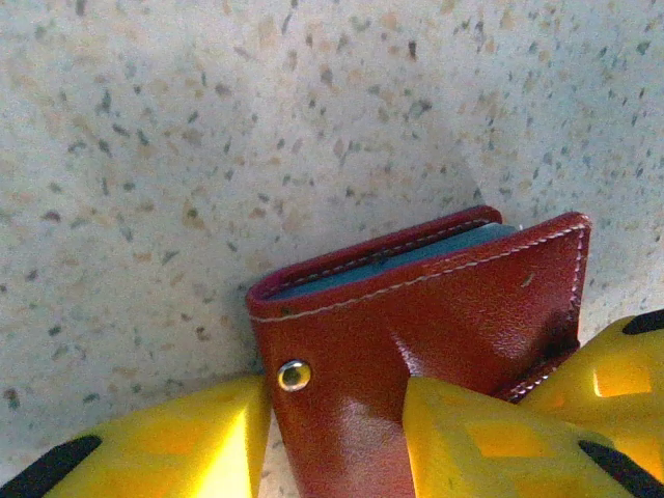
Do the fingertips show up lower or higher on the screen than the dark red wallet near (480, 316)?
lower
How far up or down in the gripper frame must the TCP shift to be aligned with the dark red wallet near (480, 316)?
1.8 centimetres up
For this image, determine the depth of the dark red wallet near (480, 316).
9.1 centimetres
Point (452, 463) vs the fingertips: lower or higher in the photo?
lower
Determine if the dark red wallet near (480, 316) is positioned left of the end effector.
no
